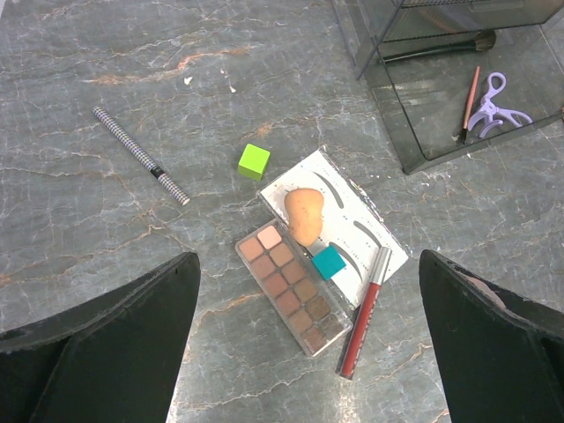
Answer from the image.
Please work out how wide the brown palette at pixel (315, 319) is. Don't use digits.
five centimetres
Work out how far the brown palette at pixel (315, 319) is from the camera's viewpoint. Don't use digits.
thirty-six centimetres
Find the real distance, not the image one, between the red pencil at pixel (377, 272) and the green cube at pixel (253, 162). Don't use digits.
sixteen centimetres
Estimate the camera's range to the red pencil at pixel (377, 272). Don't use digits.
thirty-eight centimetres
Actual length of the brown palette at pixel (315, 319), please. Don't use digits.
thirteen centimetres
